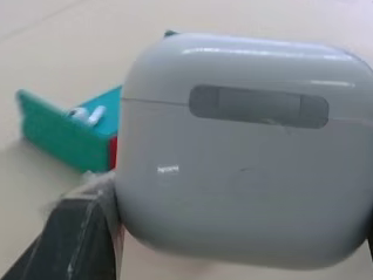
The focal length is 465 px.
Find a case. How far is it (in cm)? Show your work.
Location: (252, 149)
Opposite edges: (239, 262), (262, 40)
Span in pixels = √((262 − 239)² + (262 − 40)²) = 223 px
Actual span ≈ 4.3 cm
Distance from the camera = focal length × actual span ÷ span in pixels = 465 × 4.3 ÷ 223 = 9.0 cm
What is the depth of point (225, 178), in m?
0.087
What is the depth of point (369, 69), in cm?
8.5
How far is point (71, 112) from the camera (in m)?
0.295
